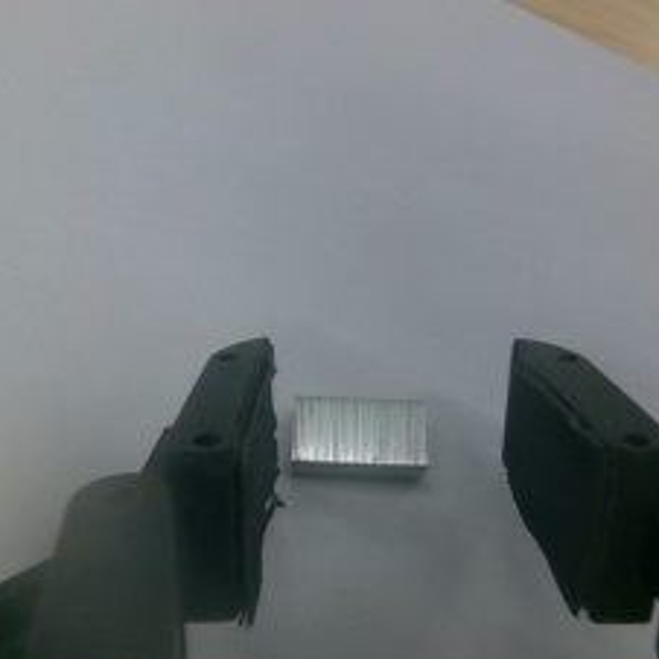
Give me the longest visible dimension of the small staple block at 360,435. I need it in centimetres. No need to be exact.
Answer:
2
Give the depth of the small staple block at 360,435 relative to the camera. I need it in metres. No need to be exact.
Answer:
0.11
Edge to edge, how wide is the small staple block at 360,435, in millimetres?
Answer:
13
